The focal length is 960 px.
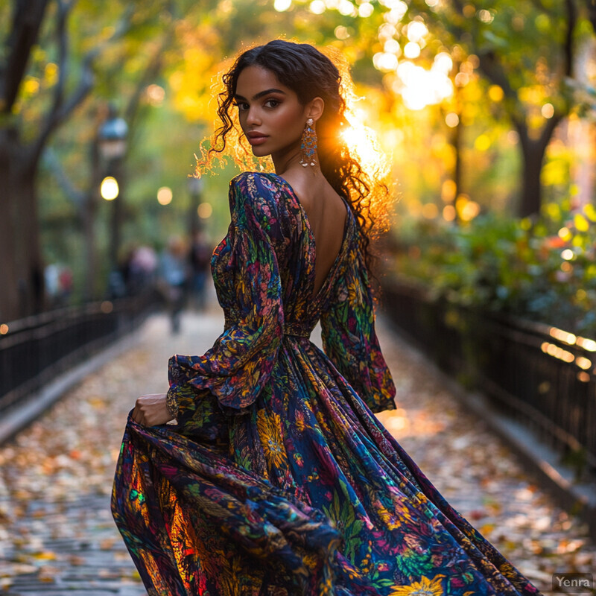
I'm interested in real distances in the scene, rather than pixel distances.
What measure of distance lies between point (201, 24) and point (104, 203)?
15341mm

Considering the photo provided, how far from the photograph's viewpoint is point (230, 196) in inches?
106

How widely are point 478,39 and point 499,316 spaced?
8.72ft

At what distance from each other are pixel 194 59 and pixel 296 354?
23151mm

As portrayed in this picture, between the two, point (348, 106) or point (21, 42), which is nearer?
point (348, 106)

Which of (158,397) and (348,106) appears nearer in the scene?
(158,397)

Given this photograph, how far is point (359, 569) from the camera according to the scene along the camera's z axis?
98.0 inches

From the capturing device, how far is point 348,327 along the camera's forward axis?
3.04m

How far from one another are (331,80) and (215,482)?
126 centimetres

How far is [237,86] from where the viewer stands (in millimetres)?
2857

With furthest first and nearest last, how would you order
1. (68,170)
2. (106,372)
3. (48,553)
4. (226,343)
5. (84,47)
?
1. (68,170)
2. (84,47)
3. (106,372)
4. (48,553)
5. (226,343)

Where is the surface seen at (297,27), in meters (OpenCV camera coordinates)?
(-0.01, -4.30, 15.22)

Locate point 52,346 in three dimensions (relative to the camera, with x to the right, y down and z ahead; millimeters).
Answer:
(-3072, 601, 11961)

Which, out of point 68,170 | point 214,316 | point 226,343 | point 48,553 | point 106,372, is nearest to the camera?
point 226,343

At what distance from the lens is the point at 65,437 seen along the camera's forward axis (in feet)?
30.3

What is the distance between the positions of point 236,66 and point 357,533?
143cm

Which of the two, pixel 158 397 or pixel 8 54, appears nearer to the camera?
pixel 158 397

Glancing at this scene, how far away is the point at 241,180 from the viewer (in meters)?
2.64

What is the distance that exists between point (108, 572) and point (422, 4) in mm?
6720

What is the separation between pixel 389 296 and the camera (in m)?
23.6

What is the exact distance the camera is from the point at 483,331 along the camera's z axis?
1005 cm

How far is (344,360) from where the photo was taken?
10.0 feet

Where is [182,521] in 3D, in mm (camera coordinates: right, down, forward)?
(-319, 618, 2648)
